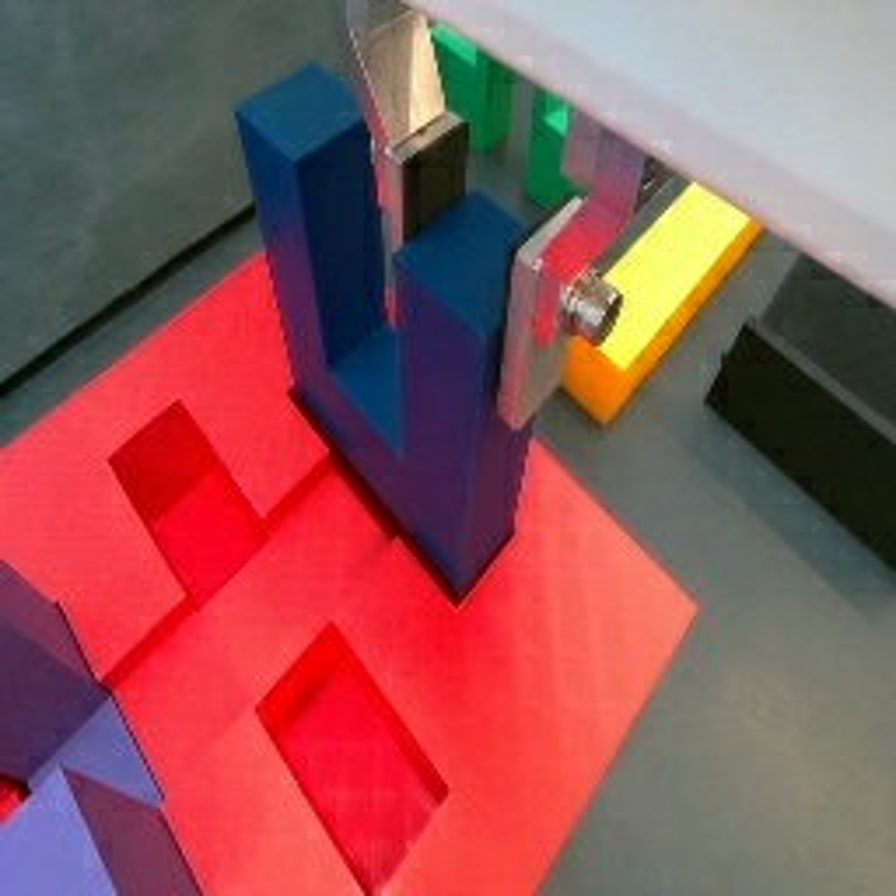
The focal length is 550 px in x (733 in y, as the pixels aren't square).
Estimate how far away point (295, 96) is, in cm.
16.9
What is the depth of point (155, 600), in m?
0.198
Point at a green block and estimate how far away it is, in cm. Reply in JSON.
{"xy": [477, 89], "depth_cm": 37.5}
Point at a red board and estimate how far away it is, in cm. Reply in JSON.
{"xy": [295, 684], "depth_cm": 21.0}
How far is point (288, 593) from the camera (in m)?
0.210
